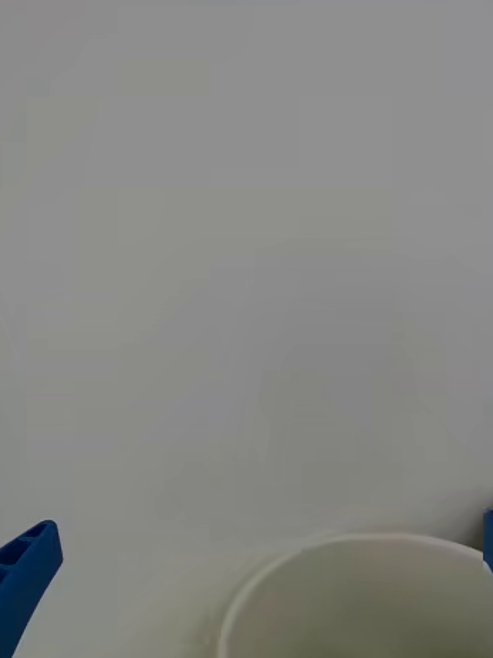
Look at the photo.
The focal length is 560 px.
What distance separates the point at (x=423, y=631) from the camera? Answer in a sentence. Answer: In this image, the depth of the point at (x=423, y=631) is roughly 38.3 cm.
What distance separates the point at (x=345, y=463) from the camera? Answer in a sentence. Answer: In this image, the depth of the point at (x=345, y=463) is roughly 36.6 cm.
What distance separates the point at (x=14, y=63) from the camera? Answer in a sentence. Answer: In this image, the depth of the point at (x=14, y=63) is roughly 25.7 cm.
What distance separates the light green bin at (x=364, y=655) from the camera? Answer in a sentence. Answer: In this image, the depth of the light green bin at (x=364, y=655) is roughly 39.3 cm.
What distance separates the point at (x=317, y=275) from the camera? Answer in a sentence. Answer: In this image, the depth of the point at (x=317, y=275) is roughly 32.9 cm.
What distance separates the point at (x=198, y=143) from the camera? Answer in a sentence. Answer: In this image, the depth of the point at (x=198, y=143) is roughly 29.2 cm.
